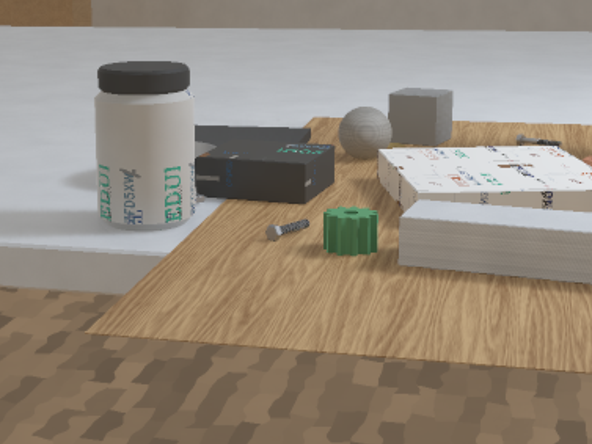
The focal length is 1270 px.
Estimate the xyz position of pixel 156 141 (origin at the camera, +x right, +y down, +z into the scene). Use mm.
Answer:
(-87, -50, 791)

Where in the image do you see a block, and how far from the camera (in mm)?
[526,242], 708 mm

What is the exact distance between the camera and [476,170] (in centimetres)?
88.1

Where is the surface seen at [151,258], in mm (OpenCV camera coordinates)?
(-87, 22, 761)

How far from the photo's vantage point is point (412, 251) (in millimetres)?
730

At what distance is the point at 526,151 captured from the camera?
0.95 m

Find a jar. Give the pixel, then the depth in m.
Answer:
(145, 145), 0.790 m

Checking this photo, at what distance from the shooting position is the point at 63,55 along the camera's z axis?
1773mm

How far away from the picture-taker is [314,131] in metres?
1.17

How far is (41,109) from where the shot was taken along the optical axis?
1.30 meters

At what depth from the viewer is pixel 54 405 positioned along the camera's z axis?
7.911 ft

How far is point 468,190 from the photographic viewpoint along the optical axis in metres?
0.82
